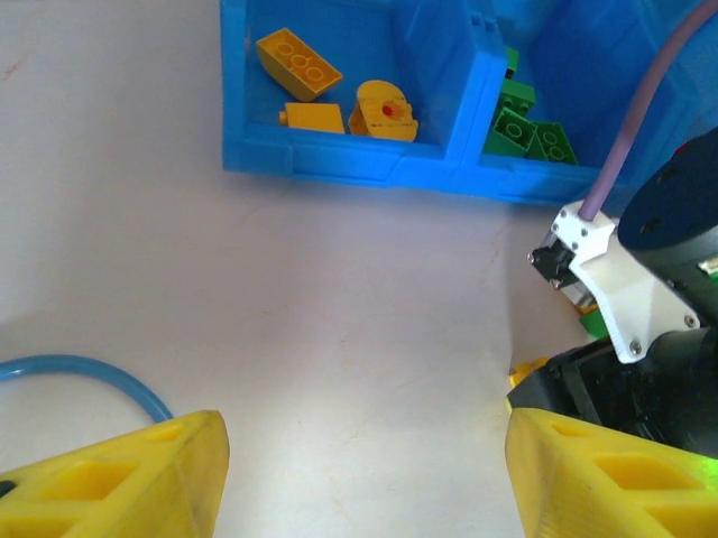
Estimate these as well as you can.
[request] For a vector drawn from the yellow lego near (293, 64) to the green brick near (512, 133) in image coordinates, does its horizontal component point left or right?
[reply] Right.
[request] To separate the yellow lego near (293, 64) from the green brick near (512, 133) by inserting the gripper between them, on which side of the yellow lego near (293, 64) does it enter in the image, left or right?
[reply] Right.
